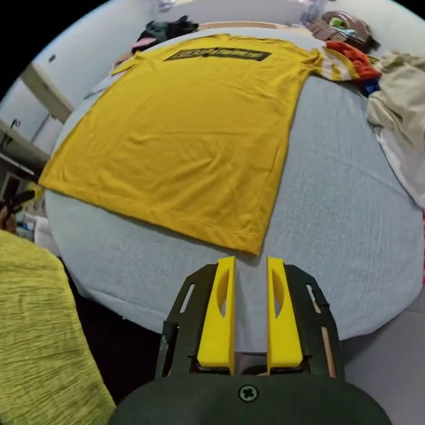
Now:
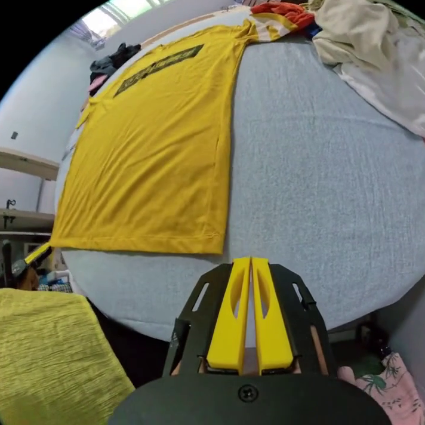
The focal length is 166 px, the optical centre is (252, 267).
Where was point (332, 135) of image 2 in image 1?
[360, 186]
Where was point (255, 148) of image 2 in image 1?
[301, 171]
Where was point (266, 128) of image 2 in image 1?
[313, 158]
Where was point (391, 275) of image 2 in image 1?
[375, 309]
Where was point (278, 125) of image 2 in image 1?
[323, 160]
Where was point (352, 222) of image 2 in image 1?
[358, 260]
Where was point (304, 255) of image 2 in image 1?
[317, 276]
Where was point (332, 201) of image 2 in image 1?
[348, 239]
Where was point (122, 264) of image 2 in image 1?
[121, 228]
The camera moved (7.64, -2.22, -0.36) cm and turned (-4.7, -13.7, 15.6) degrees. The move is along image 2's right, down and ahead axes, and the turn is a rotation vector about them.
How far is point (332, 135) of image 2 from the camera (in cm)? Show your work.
Match in image 1: (360, 186)
Lens distortion: too large to triangulate
Depth ≈ 18.1 cm
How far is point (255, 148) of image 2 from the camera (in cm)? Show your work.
Match in image 1: (301, 171)
Lens distortion: too large to triangulate
Depth ≈ 20.0 cm
